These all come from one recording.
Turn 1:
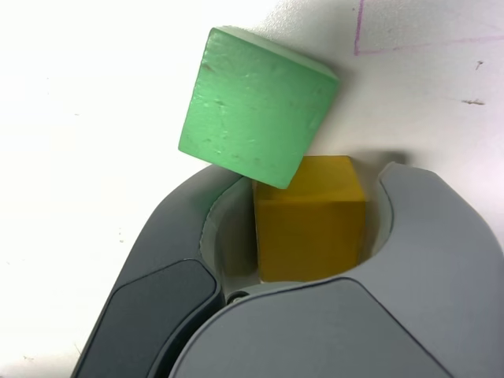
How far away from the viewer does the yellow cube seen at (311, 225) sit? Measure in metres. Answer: 0.111
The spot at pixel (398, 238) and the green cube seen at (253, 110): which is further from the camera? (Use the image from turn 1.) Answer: green cube seen at (253, 110)
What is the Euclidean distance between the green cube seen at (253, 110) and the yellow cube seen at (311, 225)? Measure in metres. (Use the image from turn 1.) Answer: 0.046
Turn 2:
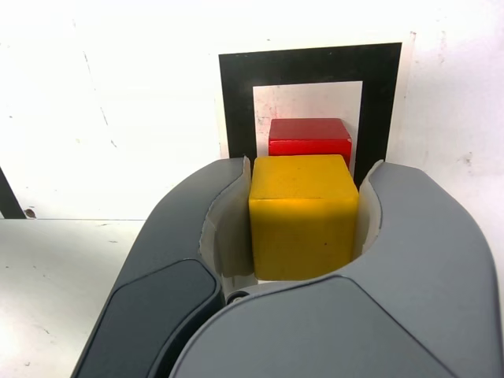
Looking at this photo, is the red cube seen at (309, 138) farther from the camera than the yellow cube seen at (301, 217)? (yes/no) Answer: yes
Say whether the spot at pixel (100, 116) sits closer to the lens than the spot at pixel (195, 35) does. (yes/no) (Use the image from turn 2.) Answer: no
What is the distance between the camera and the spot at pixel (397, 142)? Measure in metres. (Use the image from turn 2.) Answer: 0.183
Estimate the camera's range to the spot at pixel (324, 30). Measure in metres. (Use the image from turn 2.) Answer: 0.160
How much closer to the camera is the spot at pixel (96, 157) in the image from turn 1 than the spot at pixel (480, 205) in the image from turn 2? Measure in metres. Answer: 0.044
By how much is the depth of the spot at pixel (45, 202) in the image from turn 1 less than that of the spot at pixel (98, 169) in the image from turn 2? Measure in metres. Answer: 0.044
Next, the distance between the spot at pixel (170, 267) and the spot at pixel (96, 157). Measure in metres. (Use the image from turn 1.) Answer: 0.103
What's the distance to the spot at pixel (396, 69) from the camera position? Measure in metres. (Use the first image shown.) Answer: 0.122
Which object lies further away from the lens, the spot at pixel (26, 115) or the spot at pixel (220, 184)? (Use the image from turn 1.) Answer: spot at pixel (26, 115)
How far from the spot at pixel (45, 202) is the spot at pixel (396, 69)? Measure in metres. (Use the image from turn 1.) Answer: 0.187
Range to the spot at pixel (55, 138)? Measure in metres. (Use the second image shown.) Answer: 0.205
